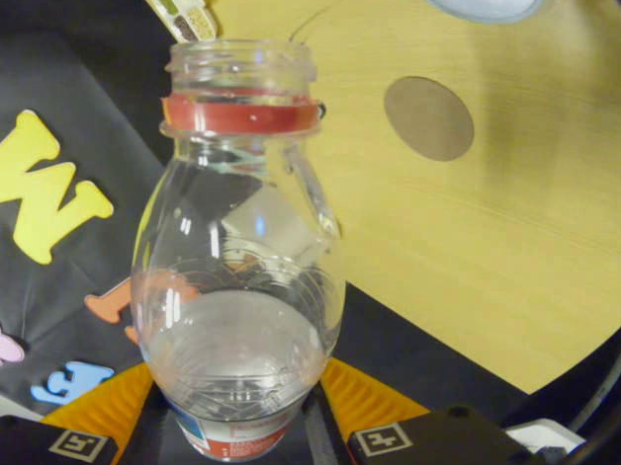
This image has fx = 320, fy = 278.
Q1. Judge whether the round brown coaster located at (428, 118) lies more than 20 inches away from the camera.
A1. No

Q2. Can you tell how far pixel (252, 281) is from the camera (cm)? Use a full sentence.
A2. Measured from the camera, pixel (252, 281) is 7.4 centimeters away.

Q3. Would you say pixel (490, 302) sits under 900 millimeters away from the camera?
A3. Yes

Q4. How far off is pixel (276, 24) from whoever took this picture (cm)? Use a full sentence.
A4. Along the camera's viewing axis, pixel (276, 24) is 28.8 centimeters out.

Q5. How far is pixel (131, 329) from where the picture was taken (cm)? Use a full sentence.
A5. The depth of pixel (131, 329) is 74.7 centimeters.

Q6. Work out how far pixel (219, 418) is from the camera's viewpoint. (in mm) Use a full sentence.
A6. In this image, the depth of pixel (219, 418) is roughly 87 millimeters.

